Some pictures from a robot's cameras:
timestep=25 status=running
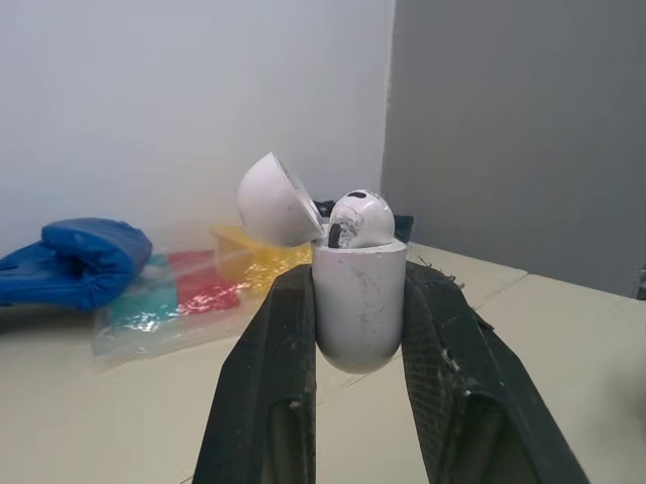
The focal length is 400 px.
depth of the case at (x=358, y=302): 79 millimeters.
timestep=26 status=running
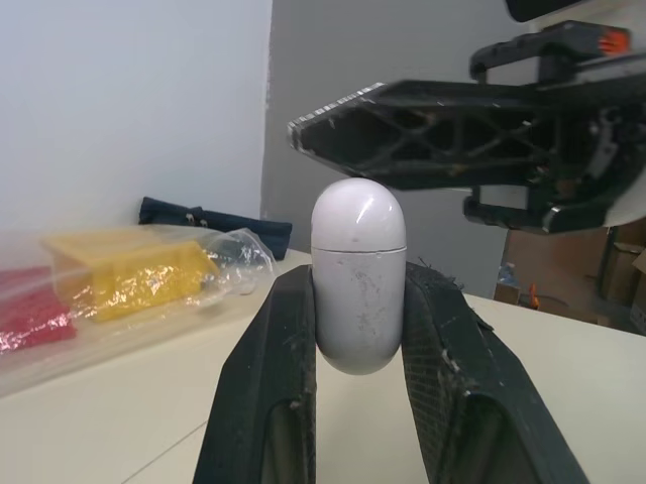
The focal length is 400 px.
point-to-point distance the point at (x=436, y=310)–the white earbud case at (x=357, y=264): 17 millimeters.
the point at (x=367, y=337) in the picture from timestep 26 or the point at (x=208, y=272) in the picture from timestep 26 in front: The point at (x=367, y=337) in the picture from timestep 26.
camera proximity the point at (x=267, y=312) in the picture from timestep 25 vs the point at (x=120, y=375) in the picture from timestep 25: The point at (x=267, y=312) in the picture from timestep 25.
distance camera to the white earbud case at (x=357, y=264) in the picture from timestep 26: 78 millimeters.
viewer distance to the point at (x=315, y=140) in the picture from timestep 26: 97 millimeters.
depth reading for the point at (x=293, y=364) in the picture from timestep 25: 62 millimeters.
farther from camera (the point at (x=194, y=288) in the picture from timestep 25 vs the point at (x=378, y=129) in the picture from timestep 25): The point at (x=378, y=129) in the picture from timestep 25.
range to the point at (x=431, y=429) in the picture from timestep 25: 68 millimeters.
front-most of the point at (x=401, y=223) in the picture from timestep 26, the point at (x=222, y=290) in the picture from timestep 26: The point at (x=401, y=223) in the picture from timestep 26.
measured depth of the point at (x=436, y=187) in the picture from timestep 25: 870 millimeters.
